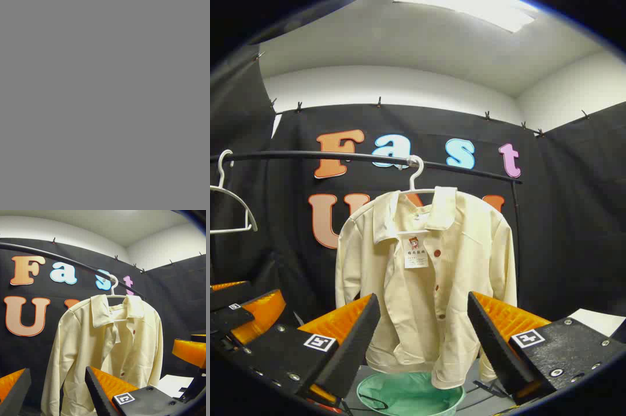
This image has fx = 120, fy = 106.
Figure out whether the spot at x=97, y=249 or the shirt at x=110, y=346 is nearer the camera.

the shirt at x=110, y=346

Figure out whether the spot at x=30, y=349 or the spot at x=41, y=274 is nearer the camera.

the spot at x=30, y=349

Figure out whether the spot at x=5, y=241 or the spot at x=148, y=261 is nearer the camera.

the spot at x=5, y=241

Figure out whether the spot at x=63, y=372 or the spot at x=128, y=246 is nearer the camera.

the spot at x=63, y=372

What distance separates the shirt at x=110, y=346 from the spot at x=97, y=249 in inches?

81.5 inches

